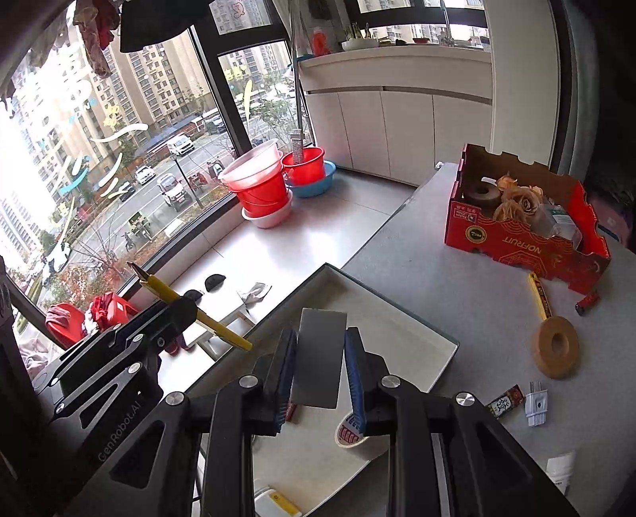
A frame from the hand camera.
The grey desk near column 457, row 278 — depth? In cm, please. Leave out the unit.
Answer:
31.5
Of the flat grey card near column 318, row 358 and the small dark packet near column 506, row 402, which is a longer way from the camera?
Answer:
small dark packet
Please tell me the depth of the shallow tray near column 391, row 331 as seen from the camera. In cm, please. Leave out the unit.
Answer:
28.7
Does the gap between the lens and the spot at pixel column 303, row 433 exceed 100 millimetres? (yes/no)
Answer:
yes
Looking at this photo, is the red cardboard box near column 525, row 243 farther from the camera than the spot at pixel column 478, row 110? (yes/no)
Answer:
no
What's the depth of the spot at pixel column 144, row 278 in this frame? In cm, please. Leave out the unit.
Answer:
12.1
